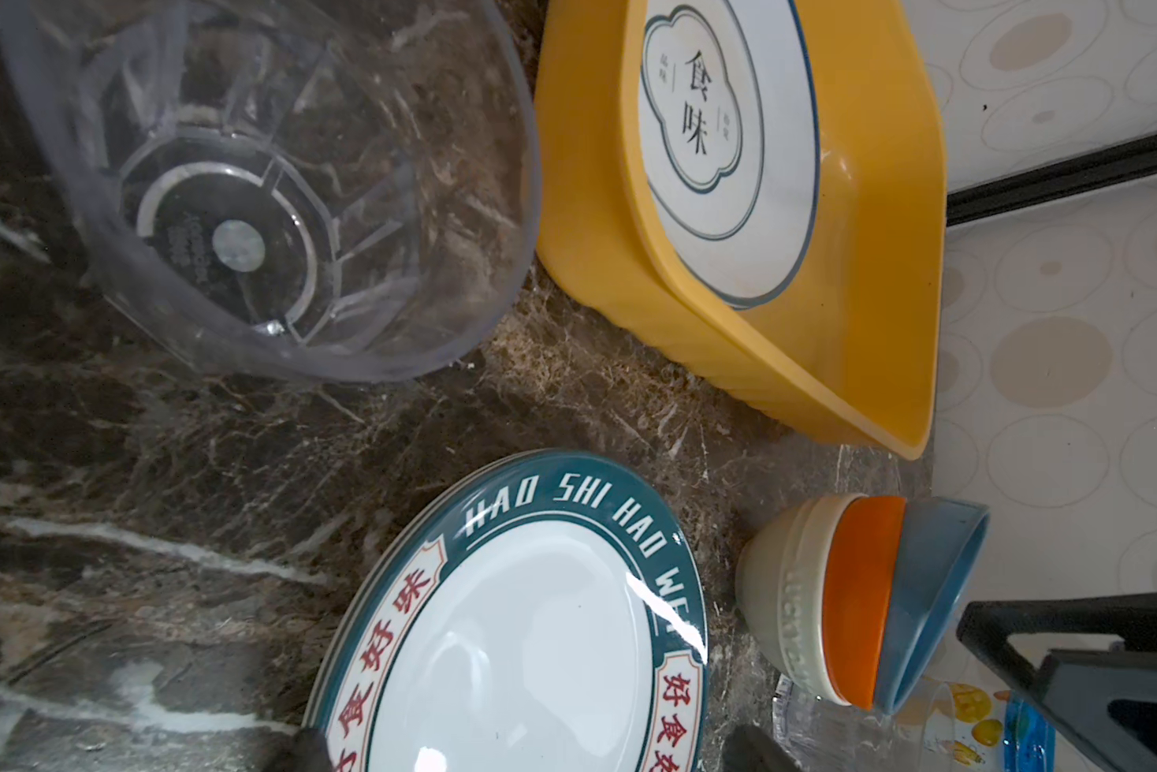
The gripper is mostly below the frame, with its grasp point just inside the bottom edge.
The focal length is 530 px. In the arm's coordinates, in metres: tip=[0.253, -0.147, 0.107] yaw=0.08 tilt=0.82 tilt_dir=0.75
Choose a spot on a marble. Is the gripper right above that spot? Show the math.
Marble: at (83, 537)
Spot straight below the gripper: (355, 653)
Error right in the picture ≈ -0.058 m
Error up in the picture ≈ 0.032 m
Picture right, in the arm's axes = (cos(yaw), sin(yaw)) = (cos(0.08), sin(0.08)) = (0.997, 0.080)
Picture up, in the arm's axes = (-sin(yaw), cos(yaw)) = (-0.080, 0.997)
Move = error right × picture right + error up × picture up = -0.058 × (0.997, 0.080) + 0.032 × (-0.080, 0.997) = (-0.060, 0.027) m
Goal = tip + move = (0.253, -0.147) + (-0.060, 0.027) = (0.193, -0.120) m
Length of the move = √((-0.060)² + 0.027²) = 0.066 m
Lined up (within 0.02 m)? 0.066 ≥ 0.02, so no
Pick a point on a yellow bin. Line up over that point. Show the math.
Yellow bin: at (829, 356)
Spot straight below the gripper: (355, 653)
Error right in the picture ≈ 0.394 m
Error up in the picture ≈ 0.126 m
Picture right, in the arm's axes = (cos(yaw), sin(yaw)) = (cos(0.08), sin(0.08)) = (0.997, 0.080)
Picture up, in the arm's axes = (-sin(yaw), cos(yaw)) = (-0.080, 0.997)
Move = error right × picture right + error up × picture up = 0.394 × (0.997, 0.080) + 0.126 × (-0.080, 0.997) = (0.383, 0.157) m
Goal = tip + move = (0.253, -0.147) + (0.383, 0.157) = (0.636, 0.010) m
Length of the move = √(0.383² + 0.157²) = 0.414 m
Already lined up (within 0.02 m)? 0.414 ≥ 0.02, so no
